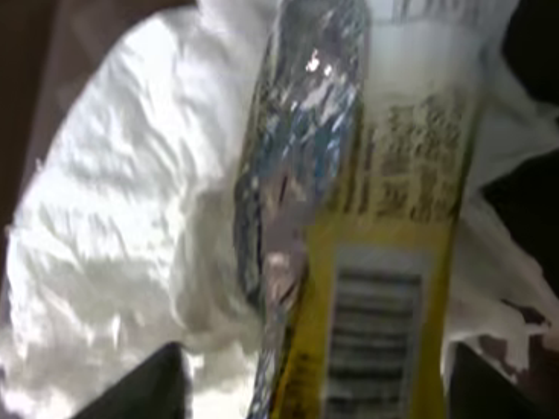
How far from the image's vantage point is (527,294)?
110 mm

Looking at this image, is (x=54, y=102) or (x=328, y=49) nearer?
(x=328, y=49)

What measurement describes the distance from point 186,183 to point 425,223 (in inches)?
2.09

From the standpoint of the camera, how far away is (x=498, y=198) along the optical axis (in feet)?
0.36

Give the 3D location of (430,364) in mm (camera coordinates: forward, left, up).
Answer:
(77, -24, -25)

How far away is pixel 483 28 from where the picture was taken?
7.9 cm

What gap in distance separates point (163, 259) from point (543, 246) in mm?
85

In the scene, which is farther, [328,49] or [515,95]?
[515,95]

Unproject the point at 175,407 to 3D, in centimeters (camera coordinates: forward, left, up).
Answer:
(9.1, 1.9, -3.6)

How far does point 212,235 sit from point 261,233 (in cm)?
2.5

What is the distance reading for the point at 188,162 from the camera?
0.11m

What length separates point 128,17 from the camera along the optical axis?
115 millimetres

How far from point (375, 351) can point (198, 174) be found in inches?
2.09

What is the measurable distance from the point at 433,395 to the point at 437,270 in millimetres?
21

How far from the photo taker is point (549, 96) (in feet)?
0.34

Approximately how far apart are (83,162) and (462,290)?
0.09 m

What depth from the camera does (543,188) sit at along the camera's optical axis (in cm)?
10.7

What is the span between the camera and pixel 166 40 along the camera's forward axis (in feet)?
0.35

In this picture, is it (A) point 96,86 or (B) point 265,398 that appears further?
(A) point 96,86

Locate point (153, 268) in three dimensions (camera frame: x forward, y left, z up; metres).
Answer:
(0.109, 0.027, -0.013)

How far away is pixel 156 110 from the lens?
0.11 meters
